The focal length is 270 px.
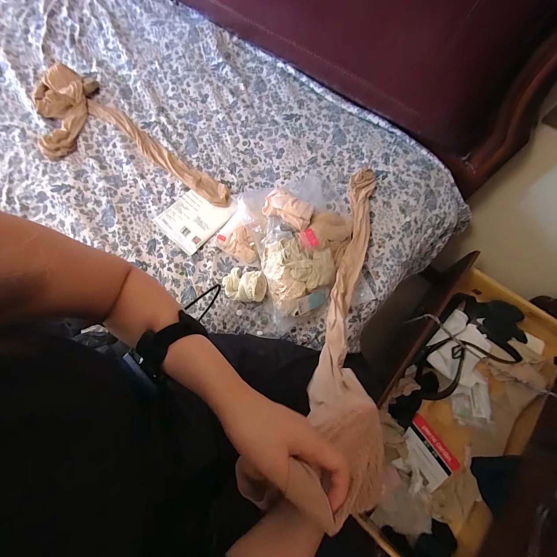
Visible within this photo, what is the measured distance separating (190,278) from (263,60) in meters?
0.719

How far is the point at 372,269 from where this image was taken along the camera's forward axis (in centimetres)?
62.2

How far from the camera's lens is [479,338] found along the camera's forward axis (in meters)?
0.936

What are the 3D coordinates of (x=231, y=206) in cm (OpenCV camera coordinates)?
(-11.2, -17.0, 64.1)

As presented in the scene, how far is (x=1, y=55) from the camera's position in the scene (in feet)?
2.849

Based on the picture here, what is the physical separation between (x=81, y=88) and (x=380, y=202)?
2.942 feet

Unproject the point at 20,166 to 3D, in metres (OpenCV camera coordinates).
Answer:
(-0.669, -0.290, 0.702)

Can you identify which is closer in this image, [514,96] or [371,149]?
[514,96]

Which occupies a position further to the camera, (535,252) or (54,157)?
(535,252)

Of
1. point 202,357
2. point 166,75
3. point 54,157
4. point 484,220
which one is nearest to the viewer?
point 202,357

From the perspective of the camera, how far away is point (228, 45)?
85.3cm

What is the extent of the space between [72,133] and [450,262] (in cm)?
132.2

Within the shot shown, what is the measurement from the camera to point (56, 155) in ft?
2.315

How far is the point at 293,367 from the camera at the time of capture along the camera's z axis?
47.7 cm

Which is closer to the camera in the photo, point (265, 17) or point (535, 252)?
point (535, 252)

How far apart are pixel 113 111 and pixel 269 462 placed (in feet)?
3.059

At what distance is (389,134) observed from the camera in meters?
0.737

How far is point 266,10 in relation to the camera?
1.099 m

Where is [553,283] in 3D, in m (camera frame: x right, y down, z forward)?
(0.898, 0.017, 0.886)

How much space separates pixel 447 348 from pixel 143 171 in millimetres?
1071

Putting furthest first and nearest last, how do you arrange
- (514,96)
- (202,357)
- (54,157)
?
1. (54,157)
2. (514,96)
3. (202,357)

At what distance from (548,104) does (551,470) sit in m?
0.762

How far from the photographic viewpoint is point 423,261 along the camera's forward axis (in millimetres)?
824
